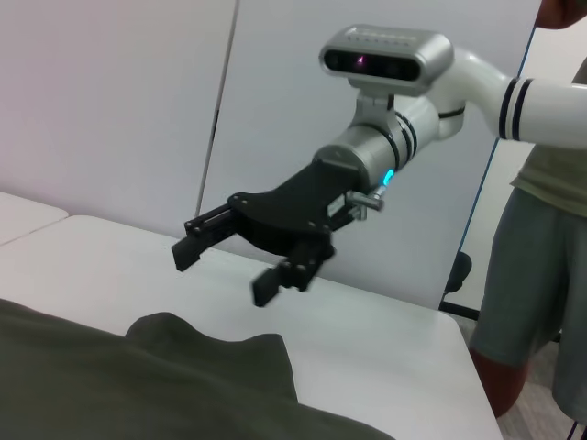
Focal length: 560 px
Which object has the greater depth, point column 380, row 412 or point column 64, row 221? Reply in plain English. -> Point column 64, row 221 lies farther out.
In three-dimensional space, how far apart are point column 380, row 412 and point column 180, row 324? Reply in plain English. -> Straight line: 21.5 cm.
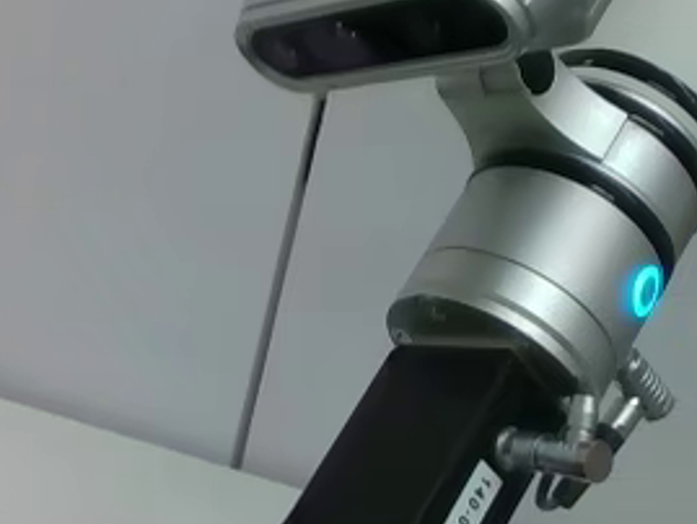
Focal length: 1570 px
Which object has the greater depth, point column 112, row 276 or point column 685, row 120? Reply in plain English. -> Point column 112, row 276 lies farther out.
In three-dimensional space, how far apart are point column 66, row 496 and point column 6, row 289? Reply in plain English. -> Straight line: 15.9 cm.
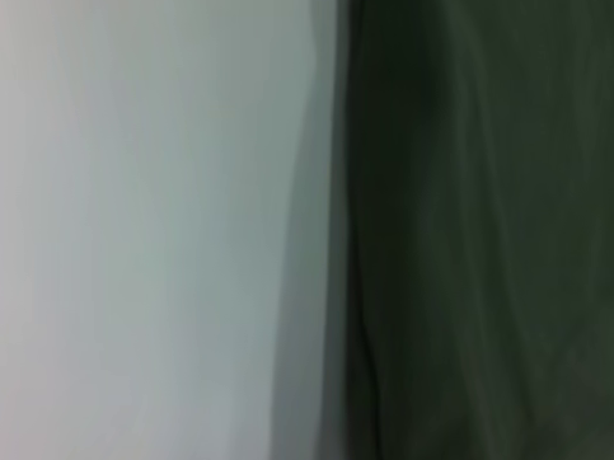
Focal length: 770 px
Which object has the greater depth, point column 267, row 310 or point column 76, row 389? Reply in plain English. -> Point column 267, row 310 lies farther out.
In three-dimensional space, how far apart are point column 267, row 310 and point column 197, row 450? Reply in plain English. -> Straight line: 3.6 cm.
